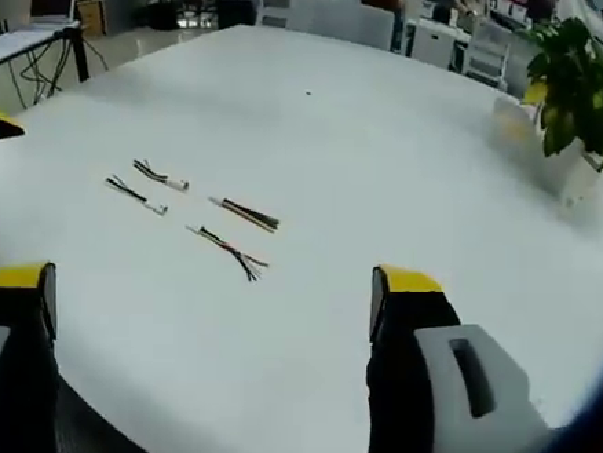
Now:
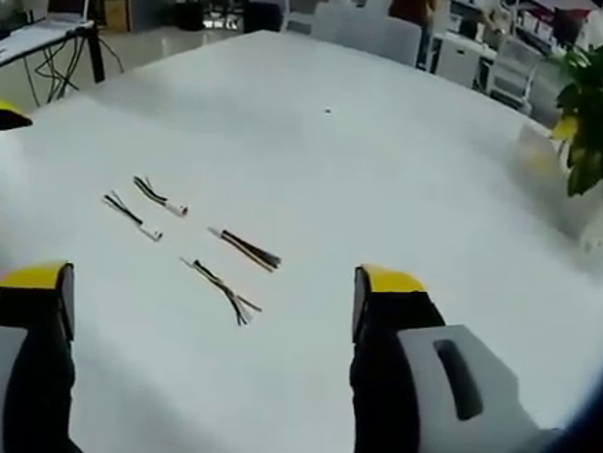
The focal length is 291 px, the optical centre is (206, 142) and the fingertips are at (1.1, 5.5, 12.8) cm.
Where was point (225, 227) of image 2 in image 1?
[225, 196]
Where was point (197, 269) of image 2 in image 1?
[203, 235]
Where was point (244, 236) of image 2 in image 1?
[243, 203]
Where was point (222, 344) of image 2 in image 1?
[235, 300]
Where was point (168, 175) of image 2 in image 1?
[165, 156]
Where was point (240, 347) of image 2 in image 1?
[250, 303]
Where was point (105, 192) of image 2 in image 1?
[106, 175]
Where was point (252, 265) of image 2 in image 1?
[254, 227]
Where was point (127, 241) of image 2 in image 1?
[132, 217]
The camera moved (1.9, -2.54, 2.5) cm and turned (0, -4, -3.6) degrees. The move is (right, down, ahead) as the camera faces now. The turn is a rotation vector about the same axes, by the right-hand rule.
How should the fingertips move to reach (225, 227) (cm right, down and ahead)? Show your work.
Same point in image 1: (225, 196)
Lens distortion: small
With the camera's turn undone = (225, 196) rotated by (0, 4, 3.6) degrees = (242, 198)
Shift in y = 198 − 227 = -29 px
Pixels from centre = 198 − 142 = 56 px
Depth = (focal length × move down − pixels from centre × move ahead) ÷ shift = (291 × (-2.54) − 56 × 2.5) ÷ (-29) = (-739.14 − 140) ÷ (-29) = -879.14 ÷ (-29) = 30.3 cm
Right of the camera ≈ 1.9 cm
Down from the camera ≈ 9.0 cm
From the fingertips = (right, down, depth) − fingertips = (1.9, 9.0, 30.3) − (1.1, 5.5, 12.8) = (0.8, 3.5, 17.5) cm
Is that point where the fingertips would close? no
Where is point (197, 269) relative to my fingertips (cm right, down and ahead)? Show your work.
Same point in image 1: (203, 235)
Lens distortion: too large to triangulate
Depth ≈ 25.4 cm
Right of the camera ≈ -0.9 cm
Down from the camera ≈ 11.8 cm
From the fingertips = (right, down, depth) − fingertips = (-0.9, 11.8, 25.4) − (1.1, 5.5, 12.8) = (-2.0, 6.3, 12.6) cm
Is that point where the fingertips would close? no
